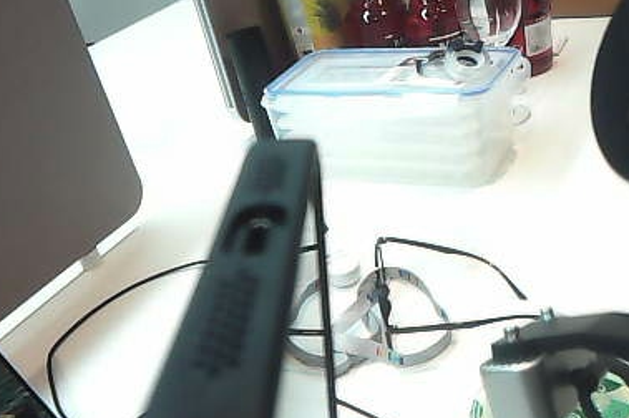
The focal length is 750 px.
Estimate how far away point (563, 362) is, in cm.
25.5
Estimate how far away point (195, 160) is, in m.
1.048
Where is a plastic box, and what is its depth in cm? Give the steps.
Pixel: (385, 121)
Opposite edges: (269, 116), (508, 116)
Size in the image = 508 − 269 = 239 px
Actual size ≈ 28.1 cm
Depth = focal length × actual size ÷ size in the image = 750 × 28.1 ÷ 239 = 88.2 cm
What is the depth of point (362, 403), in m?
0.583
